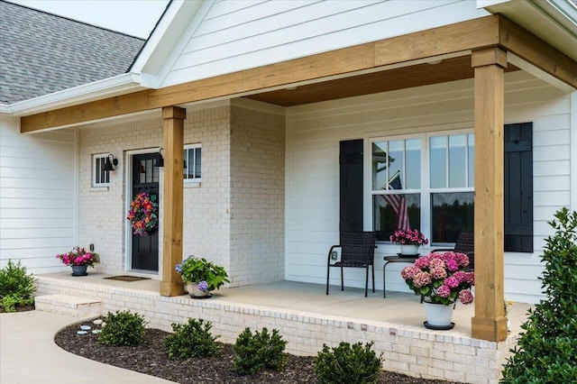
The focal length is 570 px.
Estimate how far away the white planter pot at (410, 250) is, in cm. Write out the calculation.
Edge pixels: (400, 249), (418, 250)
Actual size ≈ 21.4 cm
Size in pixels = sqrt((418 - 400)^2 + (250 - 249)^2) = 18 px
Distance from the camera = focal length * actual size / size in pixels = 570 * 21.4 / 18 = 677.7 cm
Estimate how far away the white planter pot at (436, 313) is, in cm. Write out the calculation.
Edge pixels: (425, 314), (452, 314)
Actual size ≈ 22.7 cm
Size in pixels = 452 - 425 = 27 px
Distance from the camera = focal length * actual size / size in pixels = 570 * 22.7 / 27 = 479.2 cm
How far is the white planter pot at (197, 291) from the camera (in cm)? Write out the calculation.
Edge pixels: (186, 284), (208, 298)
Actual size ≈ 29.7 cm
Size in pixels = sqrt((208 - 186)^2 + (298 - 284)^2) = 26 px
Distance from the camera = focal length * actual size / size in pixels = 570 * 29.7 / 26 = 651.1 cm
